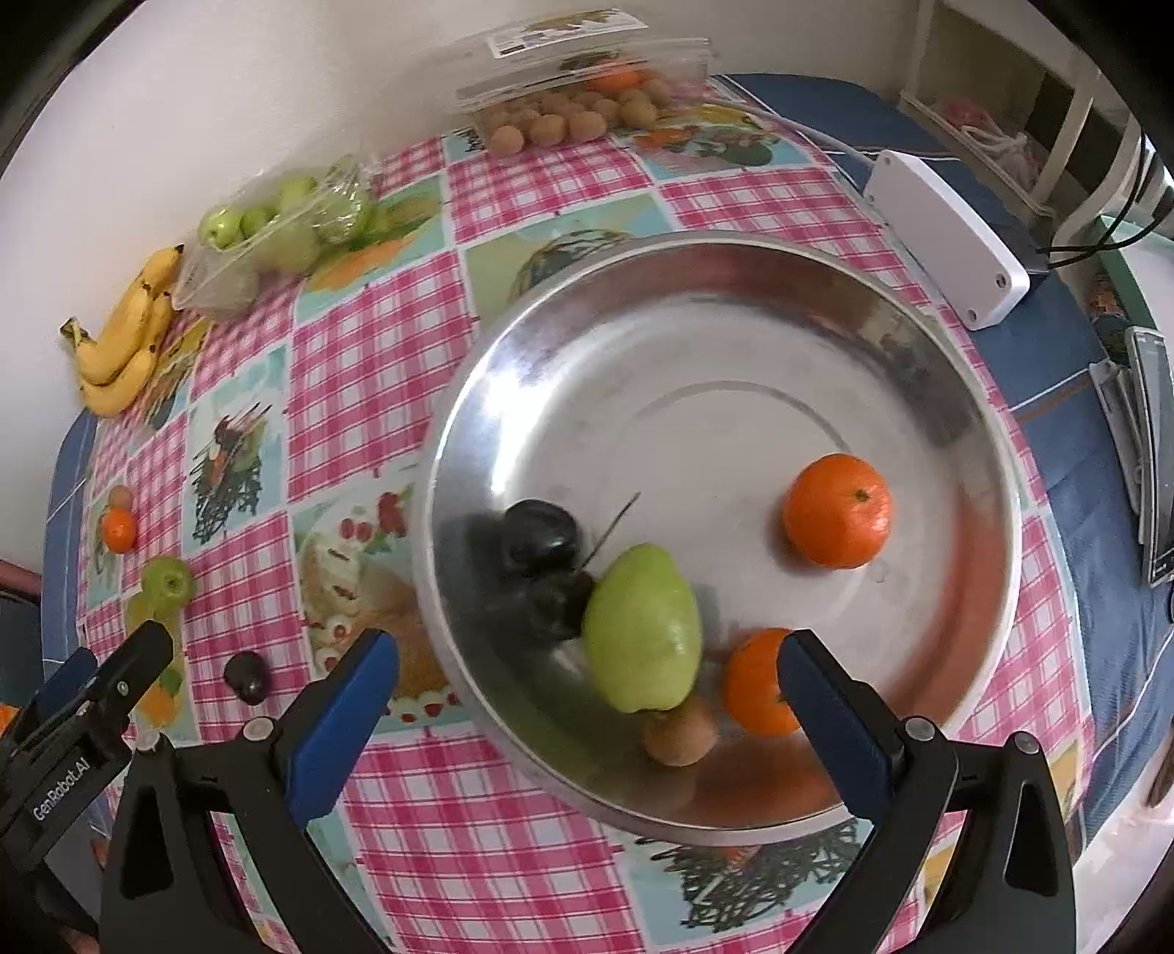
1. Placing ten identical items end to end, which would make the longer row: ten of the green mango @ (642, 621) or the small brown fruit @ (679, 737)?
A: the small brown fruit
B: the green mango
B
2. In a largest-first ranking, would it be wrong to place the green mango @ (642, 621) ahead of the small brown fruit @ (679, 737)?
A: yes
B: no
B
